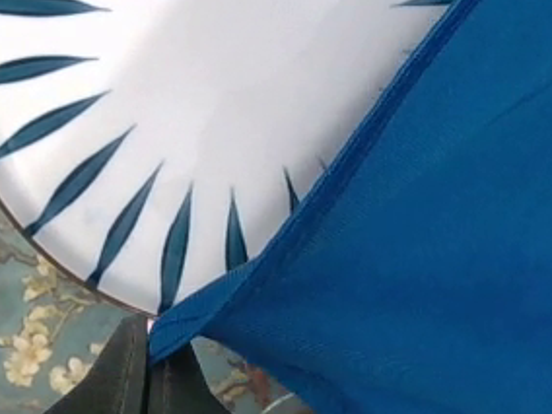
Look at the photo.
the depth at pixel 276,41? Answer in centimeters.
Answer: 26.3
How far away does pixel 240,59 sit from the point where this was shot? Answer in centimeters.
Answer: 26.4
What's the distance to pixel 294,152 from the camera position? Answer in centimeters.
Answer: 26.4
Give me the direct distance from pixel 512,218 to pixel 240,59. Answer in centimeters.
Answer: 10.6
Find the distance between pixel 541,343 and pixel 183,374. Answer in centimeters.
Answer: 18.8
Tell me the distance between the camera and pixel 183,374. Answer in centimeters.
Answer: 11.1
